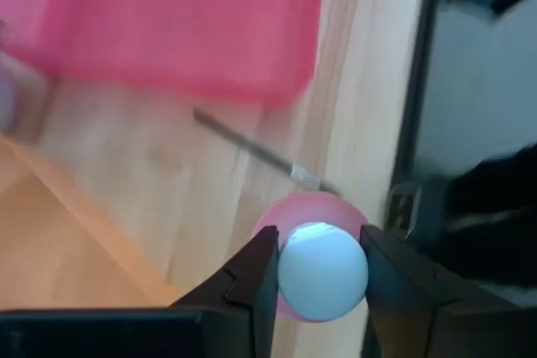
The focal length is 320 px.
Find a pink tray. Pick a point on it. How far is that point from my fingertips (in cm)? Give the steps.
Where the fingertips would meet: at (321, 238), depth ≈ 11.0 cm
Pink tray: at (216, 49), depth ≈ 30.9 cm
Forward = object depth - fingertip depth = 30.9 - 11.0 = 19.9 cm
Right of the fingertips ≈ -8.2 cm
Down from the fingertips ≈ -14.7 cm
Distance = √(forward² + right² + down²) = √(19.9² + (-8.2)² + (-14.7)²) = 26.1 cm
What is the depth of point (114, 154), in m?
0.29
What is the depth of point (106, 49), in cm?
29.2
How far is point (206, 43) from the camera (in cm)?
30.8
